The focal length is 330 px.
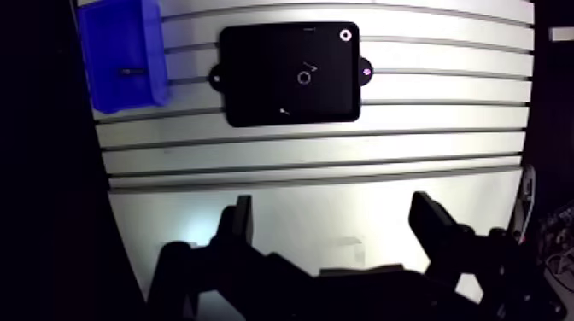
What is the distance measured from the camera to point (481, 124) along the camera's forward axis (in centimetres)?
49.6

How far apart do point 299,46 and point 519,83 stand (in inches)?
16.33

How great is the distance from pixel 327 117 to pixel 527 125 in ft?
1.388

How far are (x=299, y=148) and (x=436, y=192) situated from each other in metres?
0.264

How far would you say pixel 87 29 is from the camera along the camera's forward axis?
14.83 inches

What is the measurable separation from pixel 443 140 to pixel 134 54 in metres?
0.527

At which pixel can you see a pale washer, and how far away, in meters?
(345, 35), 0.446 meters

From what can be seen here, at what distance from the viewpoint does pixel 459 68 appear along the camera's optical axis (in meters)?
0.461

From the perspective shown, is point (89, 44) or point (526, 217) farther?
point (526, 217)

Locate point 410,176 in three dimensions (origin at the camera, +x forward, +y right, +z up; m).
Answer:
(0.530, 0.233, -0.021)

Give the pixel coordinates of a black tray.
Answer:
(255, 84)

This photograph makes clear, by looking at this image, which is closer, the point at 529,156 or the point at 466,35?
the point at 466,35

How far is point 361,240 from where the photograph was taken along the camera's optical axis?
22.51 inches

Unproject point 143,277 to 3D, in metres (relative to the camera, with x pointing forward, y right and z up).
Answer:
(0.610, -0.272, -0.236)

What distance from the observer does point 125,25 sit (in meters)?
0.438

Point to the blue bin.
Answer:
[111,35]

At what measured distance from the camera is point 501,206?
0.543 m

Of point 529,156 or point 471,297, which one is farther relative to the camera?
point 471,297

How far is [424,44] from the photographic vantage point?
1.477 ft

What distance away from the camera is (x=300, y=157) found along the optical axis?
0.523 meters
